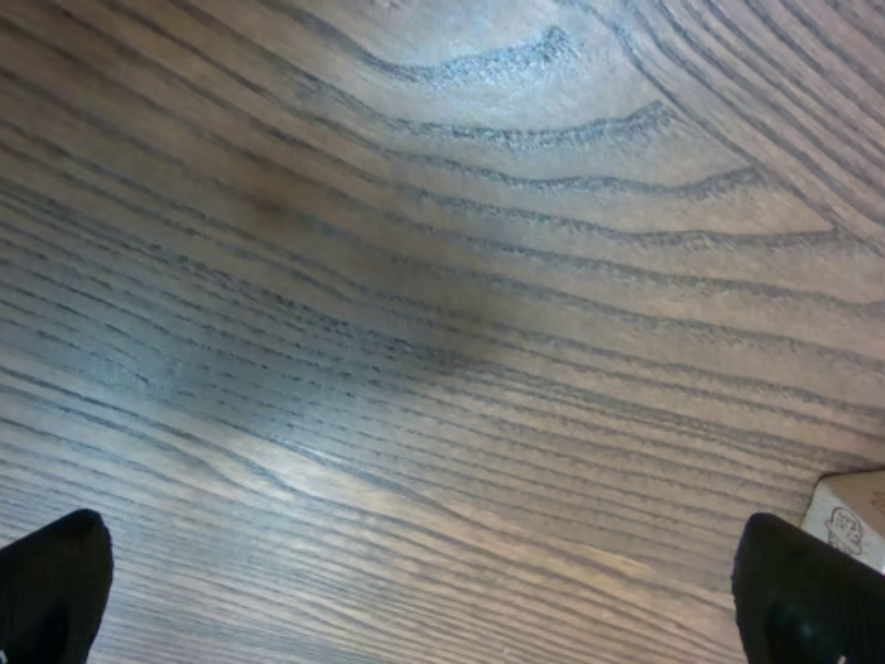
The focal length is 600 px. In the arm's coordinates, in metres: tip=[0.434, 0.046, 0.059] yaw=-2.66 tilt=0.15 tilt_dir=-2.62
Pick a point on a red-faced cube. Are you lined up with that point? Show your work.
Red-faced cube: pixel (876, 515)
Spot straight below the gripper: (372, 352)
Error right in the image ≈ 0.153 m
Error up in the image ≈ -0.057 m
Image right, in the arm's axes = (cos(yaw), sin(yaw)) = (cos(-2.66), sin(-2.66)) = (-0.886, -0.463)
Image up, in the arm's axes = (-sin(yaw), cos(yaw)) = (0.463, -0.886)
Move = error right * image right + error up * image up = 0.153 * (-0.886, -0.463) + (-0.057) * (0.463, -0.886) = (-0.162, -0.020) m
Target = tip + move = (0.434, 0.046) + (-0.162, -0.020) = (0.272, 0.026) m
Length of the move = sqrt((-0.162)^2 + (-0.020)^2) = 0.163 m
Lined up (within 0.02 m)? 0.163 >= 0.02, so no
